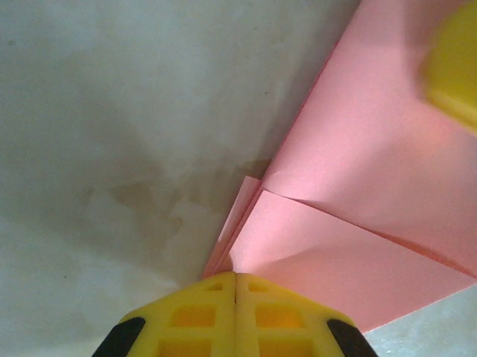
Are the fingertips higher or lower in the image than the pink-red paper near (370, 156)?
Lower.

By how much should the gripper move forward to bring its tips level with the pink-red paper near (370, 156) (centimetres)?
1.6 centimetres.

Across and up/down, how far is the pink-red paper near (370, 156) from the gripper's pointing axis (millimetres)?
42 millimetres to the right, then 39 millimetres up.

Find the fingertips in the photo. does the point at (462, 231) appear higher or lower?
Higher.

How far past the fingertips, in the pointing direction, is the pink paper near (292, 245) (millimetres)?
6 millimetres.

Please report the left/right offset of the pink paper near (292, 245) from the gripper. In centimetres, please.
1.8 centimetres to the right.

